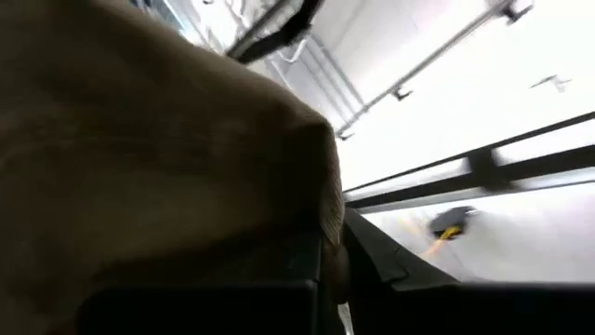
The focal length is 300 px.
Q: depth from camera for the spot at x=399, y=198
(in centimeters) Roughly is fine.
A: I'd estimate 169cm.
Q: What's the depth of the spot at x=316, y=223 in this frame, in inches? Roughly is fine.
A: It's roughly 4in from the lens.
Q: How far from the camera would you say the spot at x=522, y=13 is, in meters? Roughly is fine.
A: Around 1.76m.
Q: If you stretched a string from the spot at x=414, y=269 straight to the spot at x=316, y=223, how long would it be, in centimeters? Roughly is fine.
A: The distance is about 3cm.
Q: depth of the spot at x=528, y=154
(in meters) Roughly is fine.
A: It's roughly 0.97m from the lens.
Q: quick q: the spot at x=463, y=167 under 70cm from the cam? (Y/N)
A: N.
